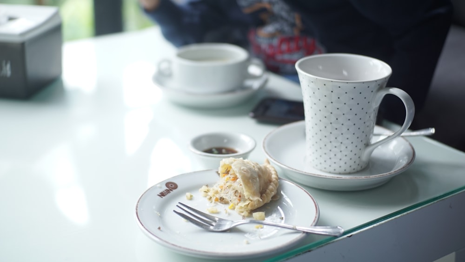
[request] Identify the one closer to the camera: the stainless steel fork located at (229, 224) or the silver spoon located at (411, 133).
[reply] The stainless steel fork is closer to the camera.
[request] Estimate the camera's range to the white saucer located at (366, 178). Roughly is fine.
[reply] 64 cm, roughly.
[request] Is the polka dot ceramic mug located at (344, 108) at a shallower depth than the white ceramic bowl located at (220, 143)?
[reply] yep
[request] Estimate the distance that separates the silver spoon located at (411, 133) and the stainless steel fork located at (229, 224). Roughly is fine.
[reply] Around 23 cm, point to point.
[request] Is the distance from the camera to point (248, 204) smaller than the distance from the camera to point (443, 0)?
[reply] yep
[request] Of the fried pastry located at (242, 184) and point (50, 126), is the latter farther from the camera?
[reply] yep
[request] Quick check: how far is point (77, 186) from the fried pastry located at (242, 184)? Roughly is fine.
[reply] Looks like 17 cm.
